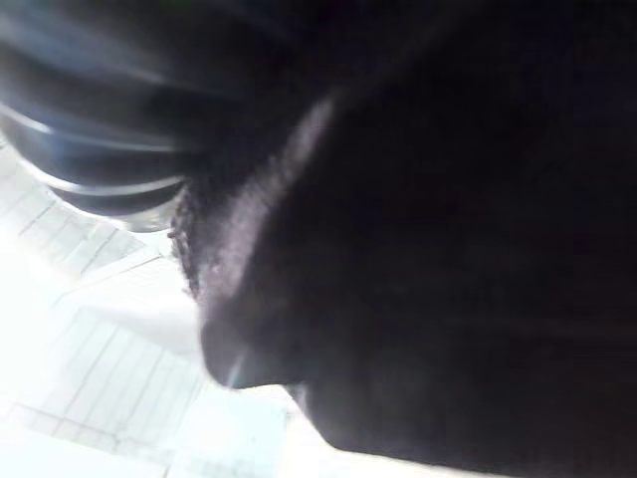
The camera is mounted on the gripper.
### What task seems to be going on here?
It may be the handling of something dark and cloth-like, but the view is too close and dark to be sure.

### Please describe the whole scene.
A very dark, fabric-like mass fills most of the view, with a fuzzy lighter edge near the middle. A shiny, dark ridged object curves across the upper left. Behind them is a bright, washed-out pale surface with thin lines on it.

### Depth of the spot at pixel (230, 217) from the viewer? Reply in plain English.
Around 6.2 centimetres.

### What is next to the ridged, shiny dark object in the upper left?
A large dark, fabric-like mass is right next to it.

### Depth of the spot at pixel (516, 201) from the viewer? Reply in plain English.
The spot at pixel (516, 201) sits about 4.5 centimetres away.

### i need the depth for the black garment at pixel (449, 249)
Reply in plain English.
Maybe 4.8 centimetres.

